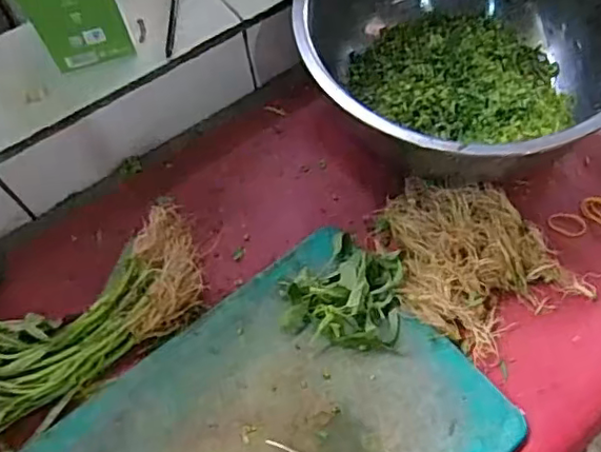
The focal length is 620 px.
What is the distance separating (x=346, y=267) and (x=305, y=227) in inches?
3.35

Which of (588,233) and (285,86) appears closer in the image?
(588,233)

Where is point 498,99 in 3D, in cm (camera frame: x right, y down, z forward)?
(21.5, -13.7, 65.2)

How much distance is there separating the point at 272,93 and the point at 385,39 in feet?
0.535

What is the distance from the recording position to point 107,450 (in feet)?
1.931

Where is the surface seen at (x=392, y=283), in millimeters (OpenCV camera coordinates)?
(94, 59, 626)

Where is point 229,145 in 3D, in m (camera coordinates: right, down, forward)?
(-0.082, -0.096, 0.767)

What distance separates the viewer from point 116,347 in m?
0.626

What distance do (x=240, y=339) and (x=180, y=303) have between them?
6.9cm

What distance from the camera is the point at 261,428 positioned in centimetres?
58.2

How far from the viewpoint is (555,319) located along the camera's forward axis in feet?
1.991

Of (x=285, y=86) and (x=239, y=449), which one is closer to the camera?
(x=239, y=449)

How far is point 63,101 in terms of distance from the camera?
68.8cm

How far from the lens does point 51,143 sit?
2.333ft

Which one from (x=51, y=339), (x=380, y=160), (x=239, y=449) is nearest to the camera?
(x=239, y=449)

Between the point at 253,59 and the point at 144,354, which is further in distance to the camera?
the point at 253,59

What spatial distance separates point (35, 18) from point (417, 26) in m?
0.440

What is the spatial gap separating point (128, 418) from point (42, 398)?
7.9cm

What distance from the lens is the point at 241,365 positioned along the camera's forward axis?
2.011ft

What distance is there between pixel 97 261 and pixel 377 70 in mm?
396

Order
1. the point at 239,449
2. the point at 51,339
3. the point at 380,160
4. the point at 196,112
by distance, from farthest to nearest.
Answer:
1. the point at 196,112
2. the point at 380,160
3. the point at 51,339
4. the point at 239,449

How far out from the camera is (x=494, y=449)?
0.551m

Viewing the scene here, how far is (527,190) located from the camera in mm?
681
